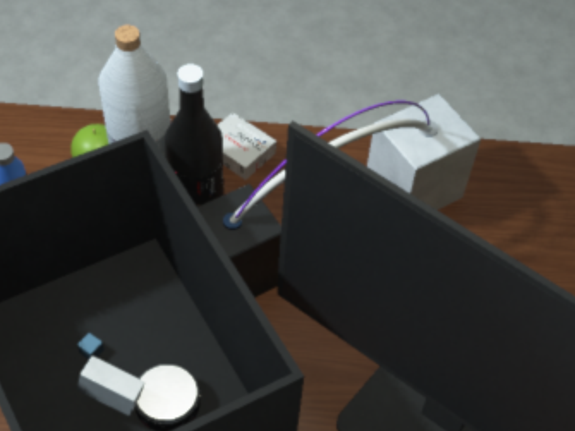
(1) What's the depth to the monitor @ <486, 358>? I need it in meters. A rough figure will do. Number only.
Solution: 1.0
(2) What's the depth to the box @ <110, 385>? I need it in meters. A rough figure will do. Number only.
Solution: 1.2
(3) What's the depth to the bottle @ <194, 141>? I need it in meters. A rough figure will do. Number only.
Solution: 1.2
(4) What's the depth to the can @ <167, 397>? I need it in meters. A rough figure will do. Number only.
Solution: 1.2
